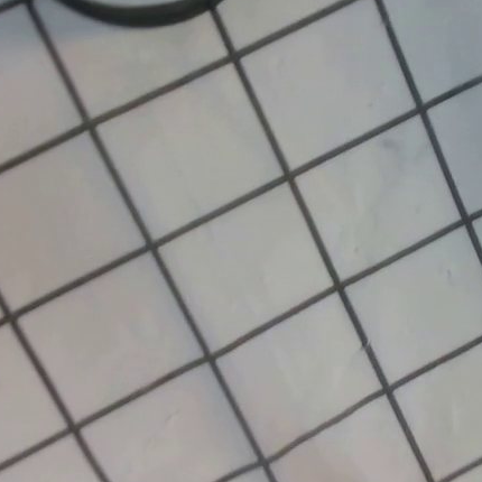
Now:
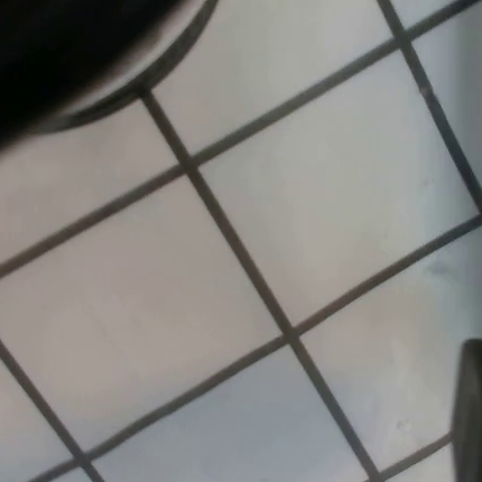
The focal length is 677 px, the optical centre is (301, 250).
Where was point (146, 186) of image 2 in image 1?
[207, 67]
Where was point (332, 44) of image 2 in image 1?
out of view
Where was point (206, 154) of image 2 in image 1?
[246, 50]
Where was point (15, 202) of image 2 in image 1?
[127, 69]
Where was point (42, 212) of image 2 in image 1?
[143, 77]
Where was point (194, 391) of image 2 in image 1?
[226, 205]
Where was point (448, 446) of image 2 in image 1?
[388, 262]
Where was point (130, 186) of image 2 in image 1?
[198, 66]
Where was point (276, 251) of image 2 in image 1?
[285, 118]
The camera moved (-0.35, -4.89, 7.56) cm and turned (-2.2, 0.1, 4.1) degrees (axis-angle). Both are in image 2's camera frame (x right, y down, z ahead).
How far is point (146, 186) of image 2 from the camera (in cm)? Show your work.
Match in image 1: (207, 67)
Lens distortion: small
Corrected for the turn = (207, 67) rotated by (2.2, -0.1, -4.1) degrees = (191, 46)
Disparity in y = 46 − 186 = -140 px
Pixels from centre = 46 − 250 = -204 px
Depth = (focal length × move down − pixels from centre × move ahead) / disparity = (677 × (-4.89) − (-204) × 7.56) / (-140) = (-3310.53 − (-1542.24)) / (-140) = -1768.29 / (-140) = 12.6 cm
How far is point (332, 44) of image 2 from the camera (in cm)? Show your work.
Match in image 1: out of view, so can't triangulate
Estimated depth ≈ 12.8 cm
